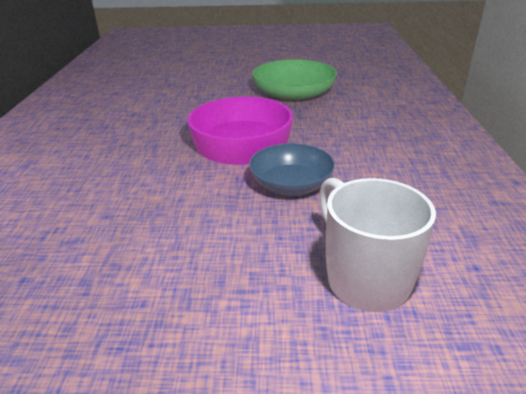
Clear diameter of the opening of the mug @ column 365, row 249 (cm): 7
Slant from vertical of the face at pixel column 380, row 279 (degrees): 3
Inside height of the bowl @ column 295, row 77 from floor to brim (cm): 3
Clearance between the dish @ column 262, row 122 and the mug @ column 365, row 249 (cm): 15
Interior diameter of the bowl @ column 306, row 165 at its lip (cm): 9
